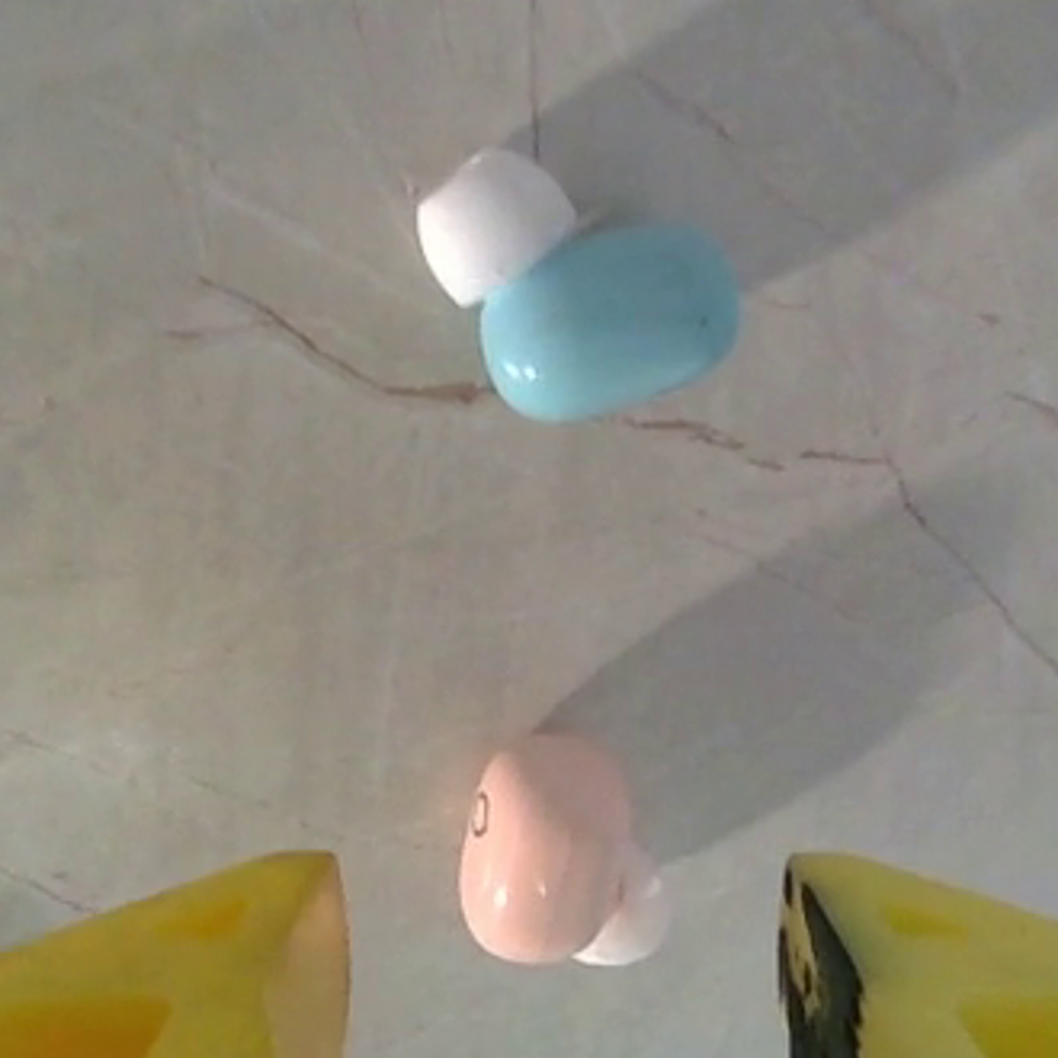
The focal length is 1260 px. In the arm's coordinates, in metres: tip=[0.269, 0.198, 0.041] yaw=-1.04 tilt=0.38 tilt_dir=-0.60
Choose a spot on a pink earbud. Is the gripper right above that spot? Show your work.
Pink earbud: pixel (553, 873)
Going straight down, the gripper lands at: (452, 724)
Offset right in the picture: about 0.006 m
Offset up in the picture: about -0.010 m
Picture right, in the arm's axes = (cos(yaw), sin(yaw)) = (cos(-1.04), sin(-1.04)) = (0.506, -0.862)
Picture up, in the arm's axes = (-sin(yaw), cos(yaw)) = (0.862, 0.506)
Move = offset right * picture right + offset up * picture up = 0.006 * (0.506, -0.862) + (-0.010) * (0.862, 0.506) = (-0.006, -0.010) m
New position = tip + move = (0.269, 0.198) + (-0.006, -0.010) = (0.263, 0.188) m
Distance to move = sqrt((-0.006)^2 + (-0.010)^2) = 0.012 m
Lined up (within 0.02 m)? 0.012 < 0.02, so yes
